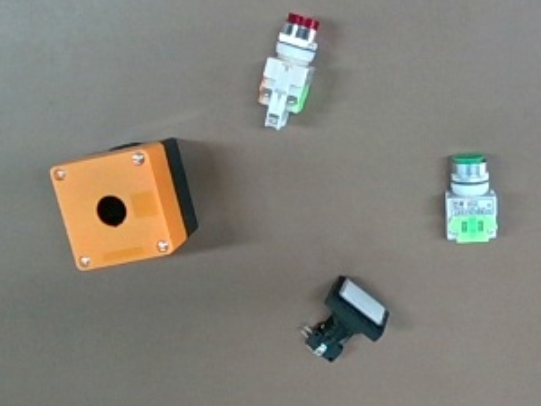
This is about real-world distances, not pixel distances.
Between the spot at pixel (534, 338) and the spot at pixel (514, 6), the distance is 26.4 centimetres.
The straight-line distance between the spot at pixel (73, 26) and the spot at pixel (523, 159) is 35.9 centimetres.
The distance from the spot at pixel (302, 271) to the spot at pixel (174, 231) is 11.1 centimetres.
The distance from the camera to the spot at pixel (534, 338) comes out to 54.6 centimetres.
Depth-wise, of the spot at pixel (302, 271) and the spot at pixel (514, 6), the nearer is the spot at pixel (514, 6).
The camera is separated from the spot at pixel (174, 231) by 51.9 centimetres.
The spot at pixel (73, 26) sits 55.6 centimetres from the camera.
